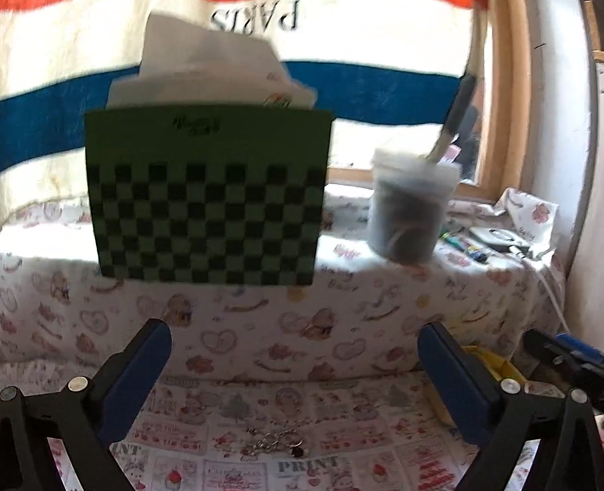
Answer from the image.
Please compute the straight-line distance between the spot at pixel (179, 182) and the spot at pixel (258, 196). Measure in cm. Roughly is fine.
5 centimetres

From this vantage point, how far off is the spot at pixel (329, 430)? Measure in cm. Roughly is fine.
25 centimetres

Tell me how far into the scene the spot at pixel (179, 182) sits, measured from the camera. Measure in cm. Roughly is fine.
18 centimetres

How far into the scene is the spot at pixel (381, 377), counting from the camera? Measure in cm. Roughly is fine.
32 centimetres

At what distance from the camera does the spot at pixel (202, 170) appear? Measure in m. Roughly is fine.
0.18 metres

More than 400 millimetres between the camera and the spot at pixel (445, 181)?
no

